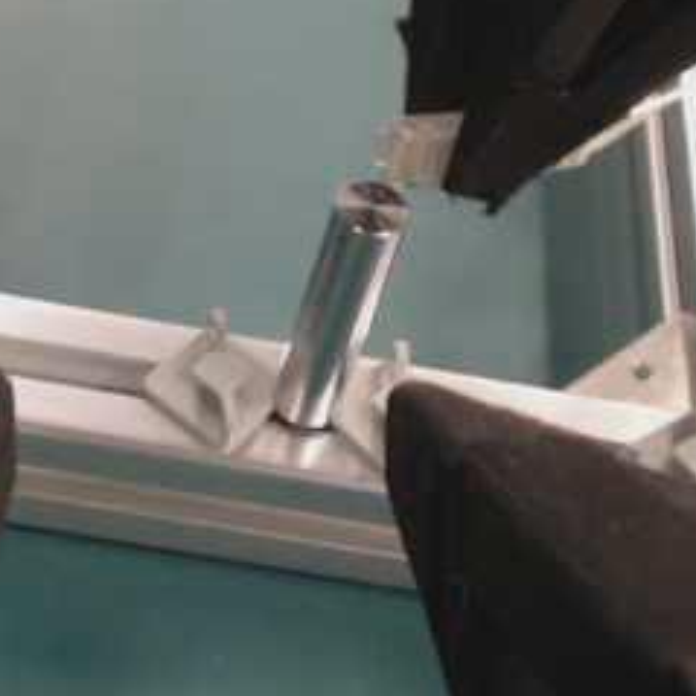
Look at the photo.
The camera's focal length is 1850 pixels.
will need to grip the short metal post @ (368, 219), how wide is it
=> ~0.5 in
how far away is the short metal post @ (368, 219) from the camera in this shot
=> ~11.5 in
